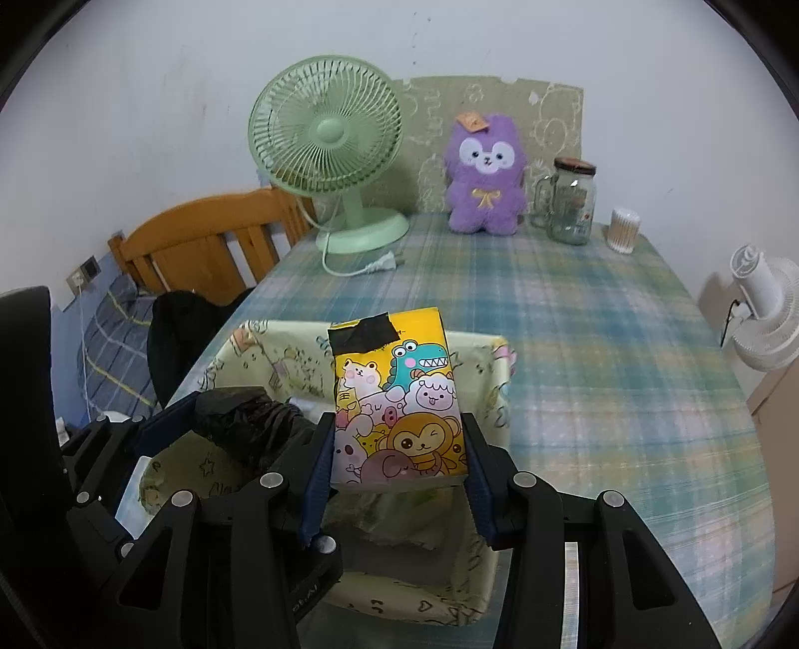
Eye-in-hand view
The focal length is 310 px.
Out of the green desk fan at (325,123) and the purple plush rabbit at (487,161), the one further from the camera is the purple plush rabbit.
From the purple plush rabbit at (487,161) to the green desk fan at (325,123) it is 26 centimeters.
A grasp on the yellow cartoon tissue pack at (398,415) requires a jaw opening of about 5 centimeters.
